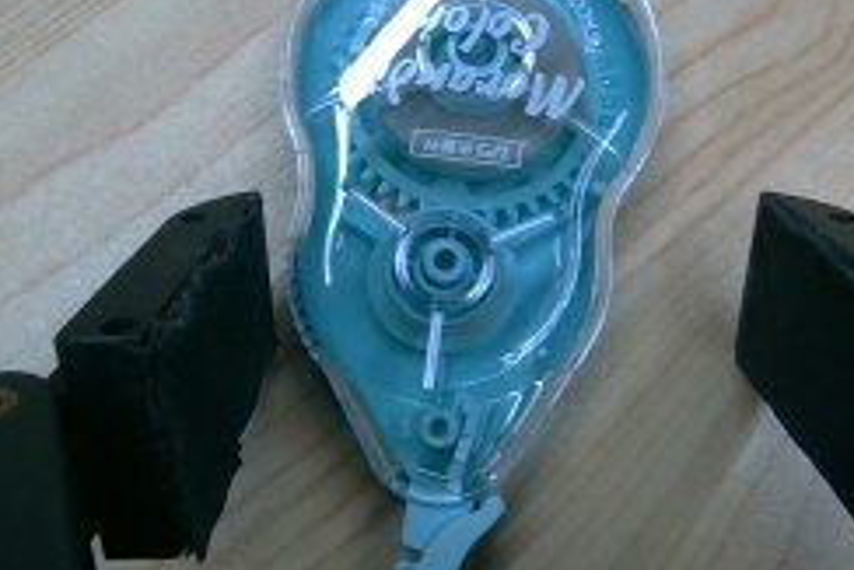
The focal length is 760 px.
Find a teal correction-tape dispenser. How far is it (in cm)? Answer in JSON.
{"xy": [467, 197], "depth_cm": 9.5}
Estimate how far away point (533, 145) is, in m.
0.090
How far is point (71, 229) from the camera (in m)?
0.108
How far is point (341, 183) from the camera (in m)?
0.091
